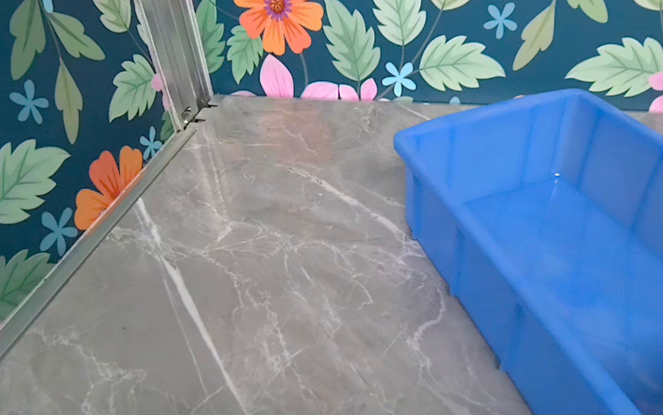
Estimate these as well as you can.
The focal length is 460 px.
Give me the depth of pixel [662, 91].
40.8 cm
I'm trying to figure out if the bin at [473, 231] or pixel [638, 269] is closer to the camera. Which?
the bin at [473, 231]
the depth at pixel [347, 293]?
26.2 cm
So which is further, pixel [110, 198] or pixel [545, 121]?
pixel [110, 198]
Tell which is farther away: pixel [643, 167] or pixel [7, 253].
pixel [7, 253]
